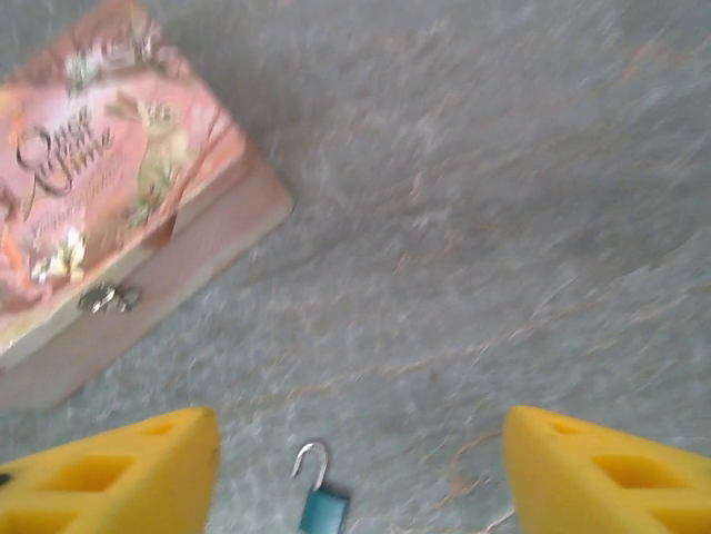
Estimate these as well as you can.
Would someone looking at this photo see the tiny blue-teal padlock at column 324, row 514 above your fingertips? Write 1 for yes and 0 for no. 0.
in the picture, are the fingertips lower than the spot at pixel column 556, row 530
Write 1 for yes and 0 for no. 0.
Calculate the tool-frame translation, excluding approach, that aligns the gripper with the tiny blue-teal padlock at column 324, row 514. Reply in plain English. The sideways and vertical offset from the gripper's axis to the tiny blue-teal padlock at column 324, row 514 is 21 millimetres to the left and 172 millimetres down.
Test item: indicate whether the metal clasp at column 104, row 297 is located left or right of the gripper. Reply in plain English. With the gripper as reference, the metal clasp at column 104, row 297 sits to the left.
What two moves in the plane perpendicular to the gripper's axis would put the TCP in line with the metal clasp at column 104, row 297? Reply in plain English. Aligning the claw with the metal clasp at column 104, row 297 in gripper coordinates takes 147 millimetres to the left and 54 millimetres down.
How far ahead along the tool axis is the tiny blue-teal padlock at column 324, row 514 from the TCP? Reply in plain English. To be level with the tiny blue-teal padlock at column 324, row 514, the gripper must still advance 96 millimetres.
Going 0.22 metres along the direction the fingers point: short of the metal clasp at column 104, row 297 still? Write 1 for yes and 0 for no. 0
